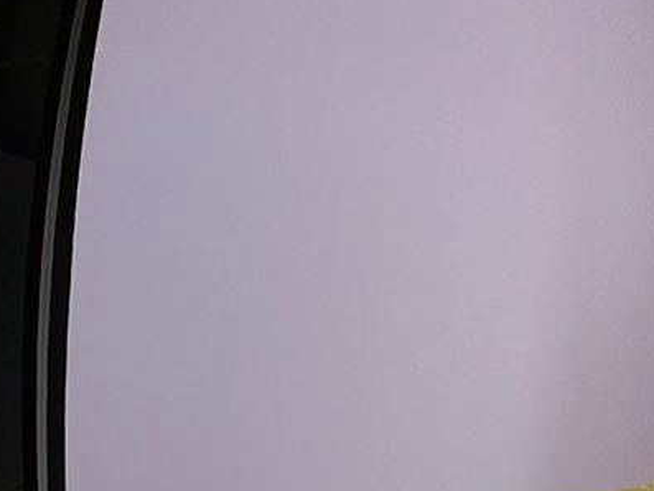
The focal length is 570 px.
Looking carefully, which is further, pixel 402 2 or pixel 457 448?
pixel 402 2

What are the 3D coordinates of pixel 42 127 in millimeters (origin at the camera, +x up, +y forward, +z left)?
(553, 2281, 1263)

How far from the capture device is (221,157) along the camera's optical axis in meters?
0.572

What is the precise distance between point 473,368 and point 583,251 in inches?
6.18

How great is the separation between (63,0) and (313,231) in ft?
7.733

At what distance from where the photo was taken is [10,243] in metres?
2.311

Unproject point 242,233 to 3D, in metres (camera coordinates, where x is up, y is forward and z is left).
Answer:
(0.013, 0.563, 0.084)

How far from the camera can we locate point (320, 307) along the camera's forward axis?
547mm

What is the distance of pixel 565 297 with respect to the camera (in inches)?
20.16

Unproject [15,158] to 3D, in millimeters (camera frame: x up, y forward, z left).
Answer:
(418, 2271, 1394)

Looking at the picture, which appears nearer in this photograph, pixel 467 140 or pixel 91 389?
pixel 467 140

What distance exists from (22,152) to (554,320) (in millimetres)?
2456

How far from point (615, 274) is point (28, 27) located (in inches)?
105.41

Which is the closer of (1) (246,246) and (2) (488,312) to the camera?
(2) (488,312)

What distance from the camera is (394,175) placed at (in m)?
0.544

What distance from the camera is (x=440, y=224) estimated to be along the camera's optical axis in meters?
0.535

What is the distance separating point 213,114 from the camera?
1.892 feet

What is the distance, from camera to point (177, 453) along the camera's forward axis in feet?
1.836

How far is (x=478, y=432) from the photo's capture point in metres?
0.516

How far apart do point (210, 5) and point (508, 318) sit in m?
0.456

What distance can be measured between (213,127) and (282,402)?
0.291 meters
